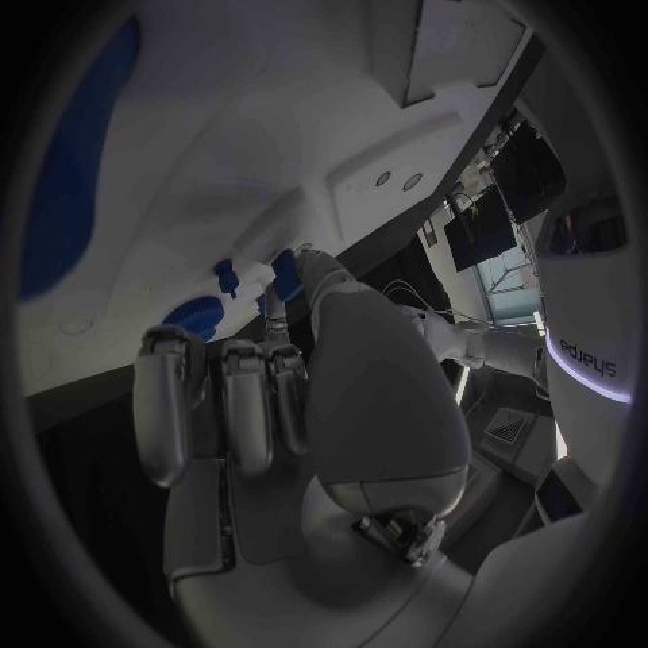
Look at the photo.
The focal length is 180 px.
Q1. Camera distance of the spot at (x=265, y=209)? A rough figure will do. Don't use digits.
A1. Ninety-four millimetres.

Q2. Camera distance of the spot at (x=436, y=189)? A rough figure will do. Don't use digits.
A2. Two hundred eighteen millimetres.

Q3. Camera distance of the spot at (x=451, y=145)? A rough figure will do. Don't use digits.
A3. One hundred six millimetres.

